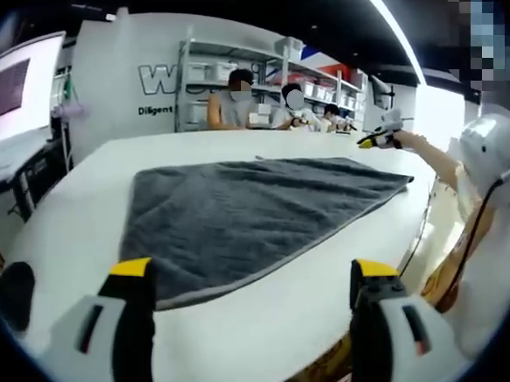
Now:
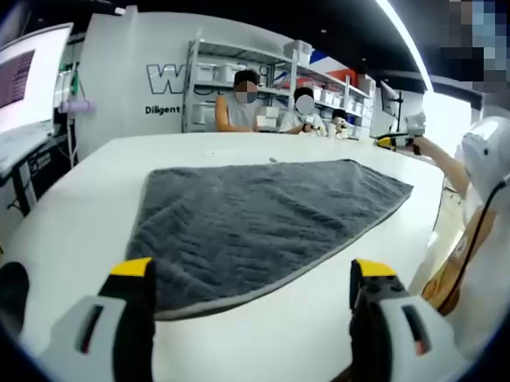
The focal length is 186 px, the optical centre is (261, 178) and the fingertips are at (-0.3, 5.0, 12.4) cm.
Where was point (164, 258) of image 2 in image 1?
[155, 253]
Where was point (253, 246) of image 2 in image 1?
[237, 239]
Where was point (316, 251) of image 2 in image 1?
[298, 242]
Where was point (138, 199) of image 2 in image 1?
[127, 199]
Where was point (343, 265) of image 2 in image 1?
[325, 254]
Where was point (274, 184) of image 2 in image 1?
[259, 180]
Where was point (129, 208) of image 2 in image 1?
[119, 208]
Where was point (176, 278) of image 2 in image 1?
[166, 271]
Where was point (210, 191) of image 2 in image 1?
[196, 189]
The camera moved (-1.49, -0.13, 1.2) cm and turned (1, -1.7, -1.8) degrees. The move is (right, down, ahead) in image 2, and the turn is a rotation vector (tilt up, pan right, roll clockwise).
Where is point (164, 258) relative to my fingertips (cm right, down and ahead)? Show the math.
Match in image 1: (155, 253)
Lens distortion: too large to triangulate
Estimated depth ~ 15.0 cm
Right of the camera ~ -9.5 cm
Down from the camera ~ 7.7 cm
Offset = (right, down, depth) - fingertips = (-9.5, 7.7, 15.0) - (-0.3, 5.0, 12.4) = (-9.2, 2.7, 2.6) cm
Would the fingertips close on that exact spot? no
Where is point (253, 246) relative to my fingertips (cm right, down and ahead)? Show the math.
Match in image 1: (237, 239)
Lens distortion: too large to triangulate
Estimated depth ~ 19.0 cm
Right of the camera ~ -0.9 cm
Down from the camera ~ 7.3 cm
Offset = (right, down, depth) - fingertips = (-0.9, 7.3, 19.0) - (-0.3, 5.0, 12.4) = (-0.6, 2.3, 6.6) cm
Would the fingertips close on that exact spot? no
